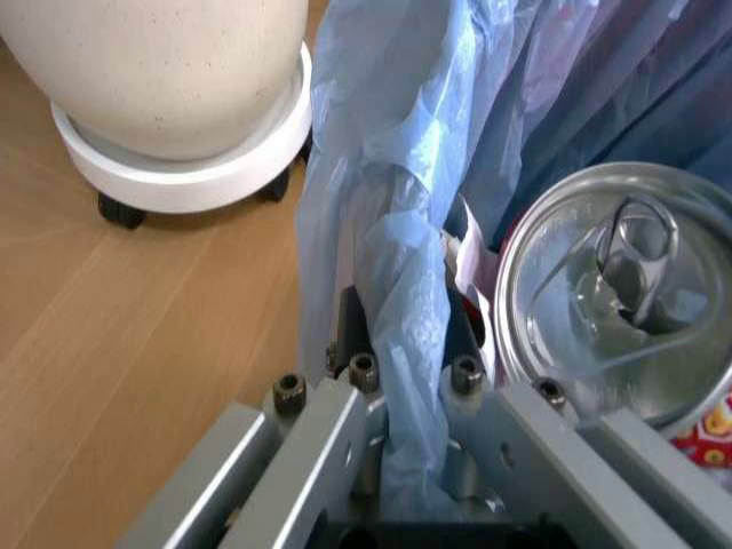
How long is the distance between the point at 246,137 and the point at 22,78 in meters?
0.53

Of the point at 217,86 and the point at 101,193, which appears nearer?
the point at 217,86

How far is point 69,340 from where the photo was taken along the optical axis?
49.4 cm

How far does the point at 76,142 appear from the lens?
499 millimetres

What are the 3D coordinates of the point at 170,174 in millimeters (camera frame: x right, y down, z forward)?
(-260, -103, 499)

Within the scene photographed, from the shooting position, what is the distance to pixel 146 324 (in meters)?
0.52

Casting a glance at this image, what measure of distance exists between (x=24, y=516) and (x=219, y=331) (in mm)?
250

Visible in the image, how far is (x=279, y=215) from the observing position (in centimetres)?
62.3

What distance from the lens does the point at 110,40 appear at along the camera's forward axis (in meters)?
0.36

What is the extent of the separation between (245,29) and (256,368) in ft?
1.04

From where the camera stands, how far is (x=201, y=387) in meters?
0.49

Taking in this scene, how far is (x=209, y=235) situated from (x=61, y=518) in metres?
0.32

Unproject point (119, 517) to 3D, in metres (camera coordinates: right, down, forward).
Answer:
(-0.275, 0.205, 0.414)

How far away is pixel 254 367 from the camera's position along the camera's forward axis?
50.7 cm

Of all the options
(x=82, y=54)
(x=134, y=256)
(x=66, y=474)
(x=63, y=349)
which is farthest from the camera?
(x=134, y=256)

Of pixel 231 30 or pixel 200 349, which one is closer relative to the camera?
pixel 231 30

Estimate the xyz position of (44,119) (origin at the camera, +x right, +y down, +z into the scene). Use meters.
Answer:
(-0.570, -0.209, 0.656)

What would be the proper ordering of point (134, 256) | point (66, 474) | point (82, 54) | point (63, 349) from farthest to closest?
point (134, 256) → point (63, 349) → point (66, 474) → point (82, 54)

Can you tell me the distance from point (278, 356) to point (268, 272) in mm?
108

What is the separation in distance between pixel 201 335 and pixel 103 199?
228 millimetres

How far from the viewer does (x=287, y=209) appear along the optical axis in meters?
0.63

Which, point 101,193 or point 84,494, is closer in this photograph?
point 84,494

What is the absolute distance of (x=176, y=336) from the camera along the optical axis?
0.51 metres
